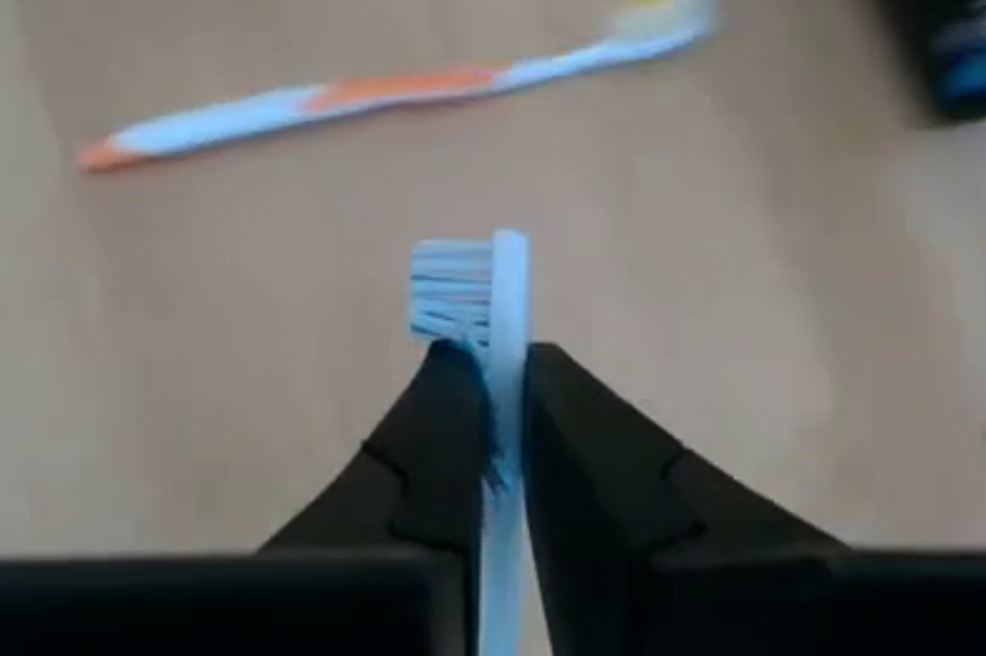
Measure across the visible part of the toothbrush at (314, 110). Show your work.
Actual size ≈ 19.2 cm
Edges: (82, 168), (714, 11)
Size in pixels = √((714 − 82)² + (168 − 11)²) = 651 px
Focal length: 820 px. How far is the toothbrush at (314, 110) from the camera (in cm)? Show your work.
Distance from the camera = focal length × actual size / size in pixels = 820 × 19.2 / 651 = 24.2 cm
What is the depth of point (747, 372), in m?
0.237
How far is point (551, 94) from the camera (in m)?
0.241
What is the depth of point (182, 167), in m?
0.222
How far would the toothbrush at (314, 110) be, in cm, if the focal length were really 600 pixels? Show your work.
Distance from the camera = focal length × actual size / size in pixels = 600 × 19.2 / 651 = 17.7 cm
